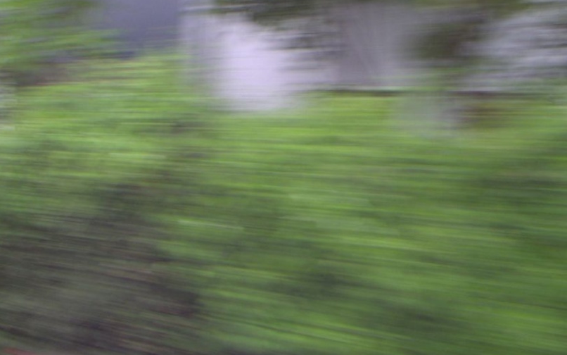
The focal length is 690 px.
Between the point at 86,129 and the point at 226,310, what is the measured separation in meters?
1.85

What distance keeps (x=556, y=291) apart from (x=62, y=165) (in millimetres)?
3774

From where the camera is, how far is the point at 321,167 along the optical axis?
4.57 m

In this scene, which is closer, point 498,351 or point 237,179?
point 498,351

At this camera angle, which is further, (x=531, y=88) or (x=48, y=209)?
(x=48, y=209)

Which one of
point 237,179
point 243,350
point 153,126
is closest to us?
point 237,179

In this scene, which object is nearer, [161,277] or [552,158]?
[552,158]

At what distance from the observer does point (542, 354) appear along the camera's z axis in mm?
4038

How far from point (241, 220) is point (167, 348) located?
4.88 ft

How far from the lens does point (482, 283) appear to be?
13.7ft

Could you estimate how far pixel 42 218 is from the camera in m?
5.65

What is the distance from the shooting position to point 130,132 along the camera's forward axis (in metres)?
5.55

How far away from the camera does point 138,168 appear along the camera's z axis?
5.20 metres

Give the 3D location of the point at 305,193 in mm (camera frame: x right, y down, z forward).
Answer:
(136, 101, 4518)

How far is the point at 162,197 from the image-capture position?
5149mm

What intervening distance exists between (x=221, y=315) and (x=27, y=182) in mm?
2093

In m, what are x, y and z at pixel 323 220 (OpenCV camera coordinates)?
(0.25, 0.26, 4.39)

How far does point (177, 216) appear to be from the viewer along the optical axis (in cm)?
525

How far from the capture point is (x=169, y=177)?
204 inches

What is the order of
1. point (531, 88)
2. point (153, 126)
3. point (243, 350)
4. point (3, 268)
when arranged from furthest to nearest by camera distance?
point (3, 268), point (153, 126), point (243, 350), point (531, 88)

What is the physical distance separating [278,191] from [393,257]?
0.84 metres

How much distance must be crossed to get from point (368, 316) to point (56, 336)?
355 cm

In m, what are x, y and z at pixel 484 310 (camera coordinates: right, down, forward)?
(1.19, 0.76, 4.14)
